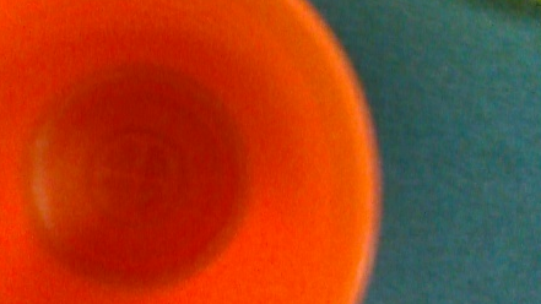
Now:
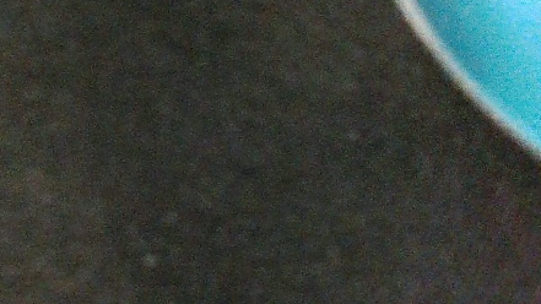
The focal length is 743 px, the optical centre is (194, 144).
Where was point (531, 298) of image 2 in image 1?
out of view
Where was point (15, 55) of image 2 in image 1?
out of view
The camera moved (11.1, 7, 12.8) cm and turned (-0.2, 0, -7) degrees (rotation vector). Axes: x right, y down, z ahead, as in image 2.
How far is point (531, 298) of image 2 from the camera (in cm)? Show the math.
Match in image 1: out of view, so can't triangulate
Estimated depth ≈ 4.8 cm
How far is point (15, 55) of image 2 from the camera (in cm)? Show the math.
Match in image 1: out of view, so can't triangulate
Estimated depth ≈ 5.0 cm
